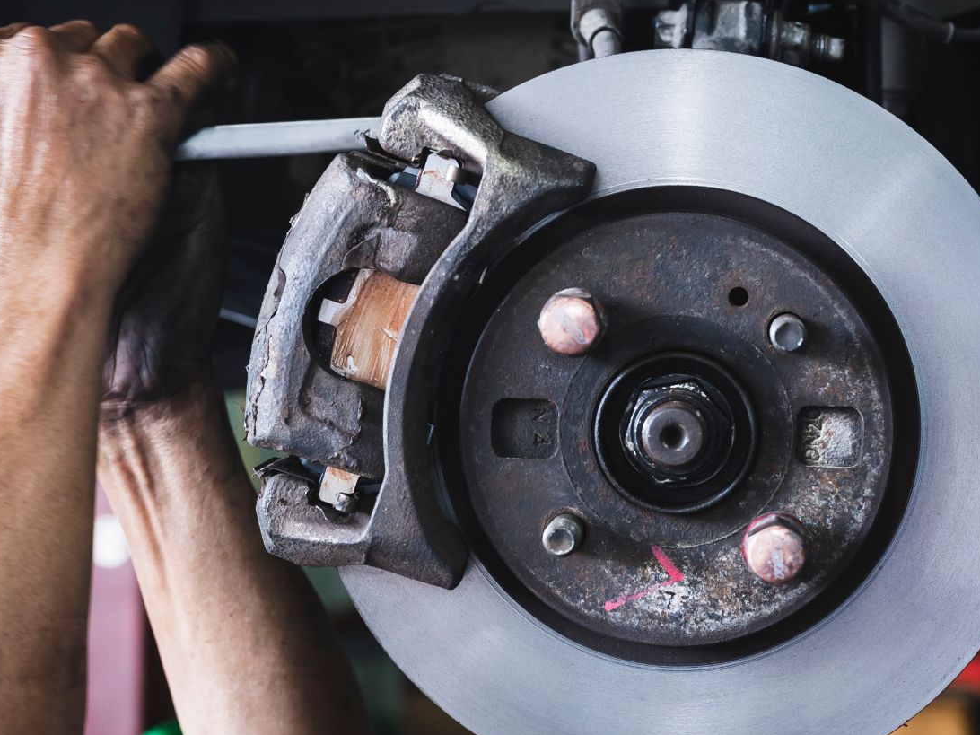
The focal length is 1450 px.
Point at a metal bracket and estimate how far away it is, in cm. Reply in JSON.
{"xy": [414, 375], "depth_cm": 49.0}
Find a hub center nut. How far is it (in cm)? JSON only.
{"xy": [677, 432], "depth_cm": 47.5}
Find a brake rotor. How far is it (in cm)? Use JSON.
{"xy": [766, 418], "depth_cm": 49.4}
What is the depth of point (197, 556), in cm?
64.2
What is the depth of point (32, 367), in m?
0.547
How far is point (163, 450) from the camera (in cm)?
64.3
